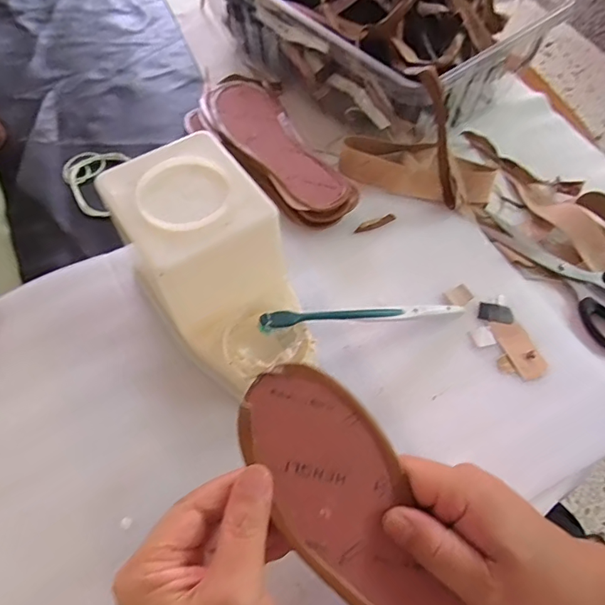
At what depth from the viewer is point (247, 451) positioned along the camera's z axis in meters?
0.233

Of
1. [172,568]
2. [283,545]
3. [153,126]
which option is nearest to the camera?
[172,568]

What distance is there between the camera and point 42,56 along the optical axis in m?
0.652

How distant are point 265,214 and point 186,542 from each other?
0.719 feet

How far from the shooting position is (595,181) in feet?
1.833

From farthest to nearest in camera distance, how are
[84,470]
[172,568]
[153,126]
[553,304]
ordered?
[153,126], [553,304], [84,470], [172,568]

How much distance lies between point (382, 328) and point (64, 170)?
39.0 centimetres

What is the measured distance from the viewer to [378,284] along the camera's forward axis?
17.16 inches

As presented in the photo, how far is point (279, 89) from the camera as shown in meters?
0.613

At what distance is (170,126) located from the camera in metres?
0.584

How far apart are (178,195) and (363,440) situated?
0.217 meters

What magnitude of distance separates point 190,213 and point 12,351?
216 mm

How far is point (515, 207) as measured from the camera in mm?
503

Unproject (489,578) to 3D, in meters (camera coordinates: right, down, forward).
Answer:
(0.094, 0.139, 0.213)

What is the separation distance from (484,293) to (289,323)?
19.5 cm

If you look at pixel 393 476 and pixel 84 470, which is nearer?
pixel 393 476

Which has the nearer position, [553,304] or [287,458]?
[287,458]

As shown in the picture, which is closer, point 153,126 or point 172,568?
point 172,568

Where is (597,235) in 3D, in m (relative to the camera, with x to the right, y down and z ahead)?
(0.297, -0.066, 0.469)

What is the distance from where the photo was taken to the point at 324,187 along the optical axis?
0.461 m

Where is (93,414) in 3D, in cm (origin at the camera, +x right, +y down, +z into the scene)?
(-17.2, 9.3, 37.3)

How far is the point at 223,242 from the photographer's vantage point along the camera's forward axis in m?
0.330

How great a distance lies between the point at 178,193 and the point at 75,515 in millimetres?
246
